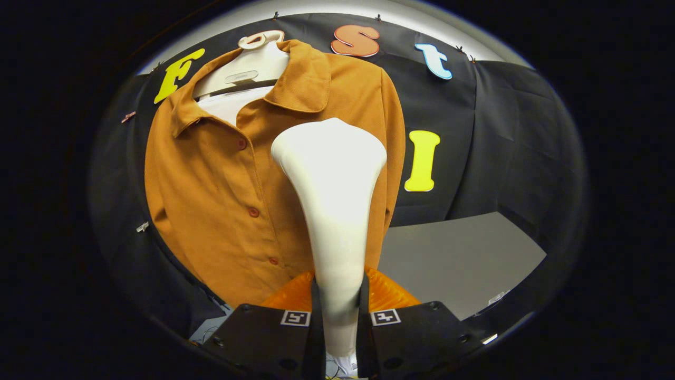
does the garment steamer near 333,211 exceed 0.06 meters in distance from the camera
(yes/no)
yes

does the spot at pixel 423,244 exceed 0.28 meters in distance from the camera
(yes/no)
yes

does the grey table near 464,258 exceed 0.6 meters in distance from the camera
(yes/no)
no

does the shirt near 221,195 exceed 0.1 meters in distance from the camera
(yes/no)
yes

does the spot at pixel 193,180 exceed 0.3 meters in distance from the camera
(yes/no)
no

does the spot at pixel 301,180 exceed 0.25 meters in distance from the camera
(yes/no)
no

